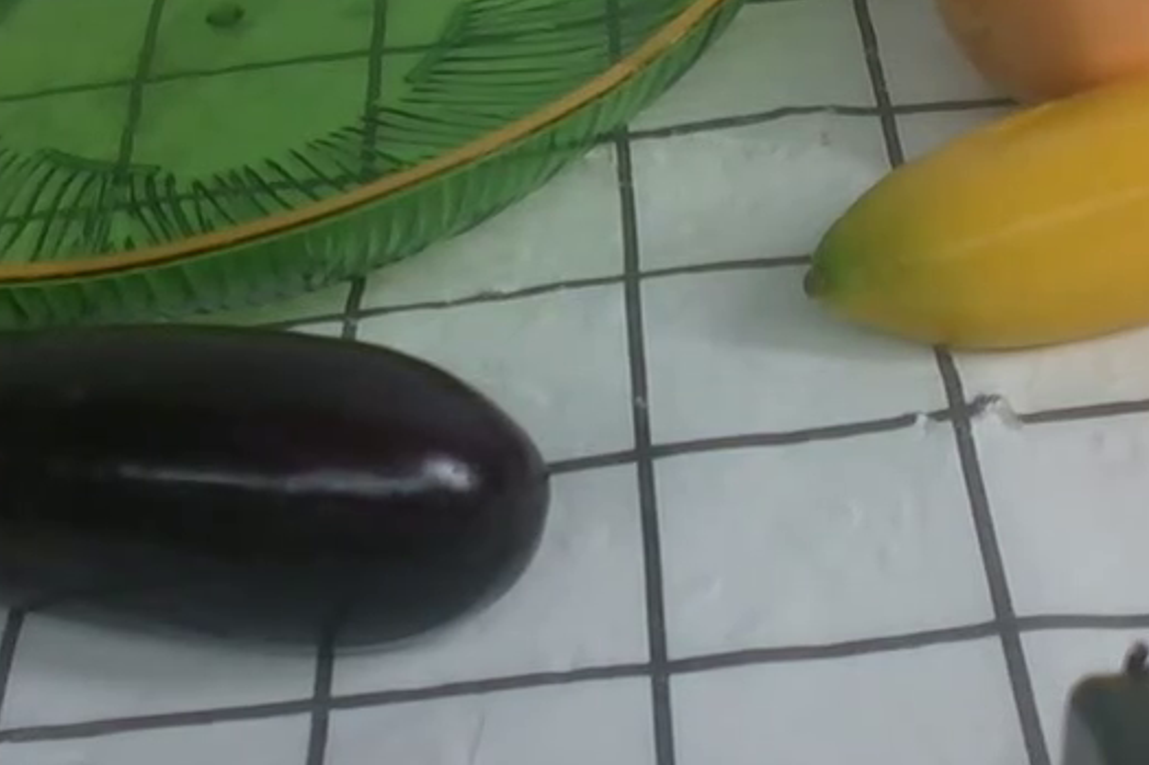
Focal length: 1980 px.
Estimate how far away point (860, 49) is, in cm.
37.5
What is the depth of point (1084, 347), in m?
0.31
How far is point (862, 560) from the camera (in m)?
0.29
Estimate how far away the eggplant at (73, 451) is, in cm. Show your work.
Real size: about 4.0 cm
Opposite edges: (58, 611), (86, 329)
Apparent size = sqrt((86 - 58)^2 + (611 - 329)^2) = 283 px
Distance = focal length * real size / apparent size = 1980 * 4.0 / 283 = 28.0 cm
